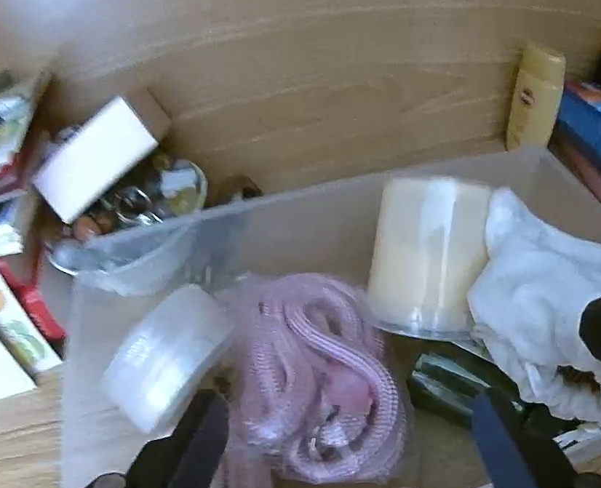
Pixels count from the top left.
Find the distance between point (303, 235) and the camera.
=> about 23.4 cm
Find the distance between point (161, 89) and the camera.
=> about 27.7 cm
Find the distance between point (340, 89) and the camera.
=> about 31.4 cm
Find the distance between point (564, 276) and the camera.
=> about 12.2 cm
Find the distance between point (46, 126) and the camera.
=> about 26.0 cm
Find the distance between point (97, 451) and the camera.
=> about 14.7 cm
